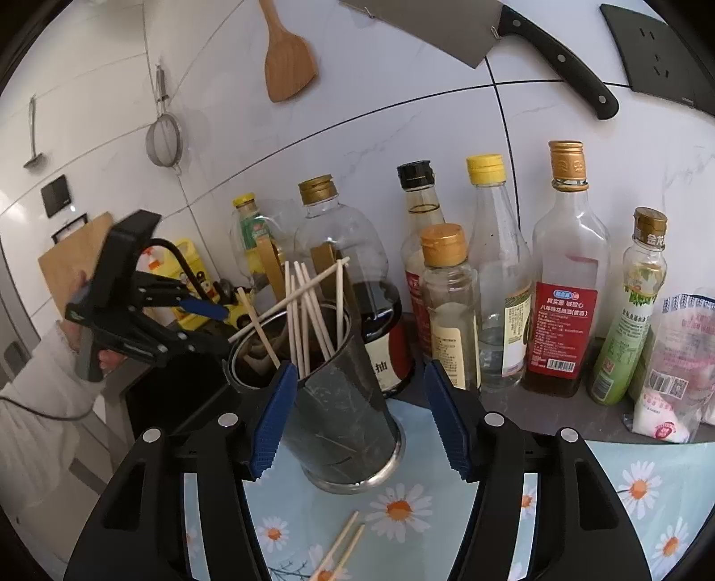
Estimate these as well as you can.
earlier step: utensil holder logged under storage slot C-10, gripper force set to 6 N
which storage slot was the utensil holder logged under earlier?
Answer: it was logged under storage slot C-10.
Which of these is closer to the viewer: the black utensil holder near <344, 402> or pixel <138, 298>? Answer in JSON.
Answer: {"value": "black utensil holder near <344, 402>"}
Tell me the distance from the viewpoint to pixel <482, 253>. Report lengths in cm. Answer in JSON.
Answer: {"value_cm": 20.8}
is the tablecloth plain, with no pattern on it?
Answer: no, it has daisies on it
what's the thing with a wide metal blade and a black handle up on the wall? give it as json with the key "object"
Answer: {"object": "cleaver"}
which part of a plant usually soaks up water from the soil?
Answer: the roots
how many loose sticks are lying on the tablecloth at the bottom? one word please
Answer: two
